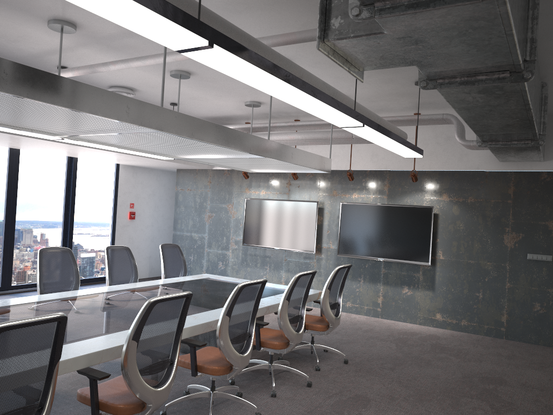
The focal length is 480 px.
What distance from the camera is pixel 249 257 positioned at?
9.58 metres

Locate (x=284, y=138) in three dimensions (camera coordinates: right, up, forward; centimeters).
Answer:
(12, 104, 722)

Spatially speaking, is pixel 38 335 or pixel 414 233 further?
pixel 414 233

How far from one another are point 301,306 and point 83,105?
2.86m

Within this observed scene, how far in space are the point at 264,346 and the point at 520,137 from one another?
3.54 meters

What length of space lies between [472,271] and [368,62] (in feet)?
17.9

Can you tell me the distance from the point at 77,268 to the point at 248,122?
4455 mm

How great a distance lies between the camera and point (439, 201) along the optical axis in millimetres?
7758

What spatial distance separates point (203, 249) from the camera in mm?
10186

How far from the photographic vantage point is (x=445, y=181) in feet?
25.3

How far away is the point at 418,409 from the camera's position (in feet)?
14.3

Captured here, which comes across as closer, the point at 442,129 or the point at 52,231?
the point at 442,129

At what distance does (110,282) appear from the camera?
5.84 metres

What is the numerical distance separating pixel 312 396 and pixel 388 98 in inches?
158

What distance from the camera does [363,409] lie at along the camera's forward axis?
4.26 m

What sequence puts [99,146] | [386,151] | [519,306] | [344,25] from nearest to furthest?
1. [344,25]
2. [99,146]
3. [519,306]
4. [386,151]

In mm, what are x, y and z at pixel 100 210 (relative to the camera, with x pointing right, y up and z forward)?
(-3690, -62, 10022)

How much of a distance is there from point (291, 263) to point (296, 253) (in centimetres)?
21

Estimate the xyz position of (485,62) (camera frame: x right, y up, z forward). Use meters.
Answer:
(1.26, 0.87, 2.88)

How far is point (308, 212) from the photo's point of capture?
8816 mm

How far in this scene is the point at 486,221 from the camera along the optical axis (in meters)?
7.39

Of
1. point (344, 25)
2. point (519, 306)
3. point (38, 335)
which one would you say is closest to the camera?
point (38, 335)

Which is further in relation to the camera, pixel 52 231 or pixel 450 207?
pixel 52 231
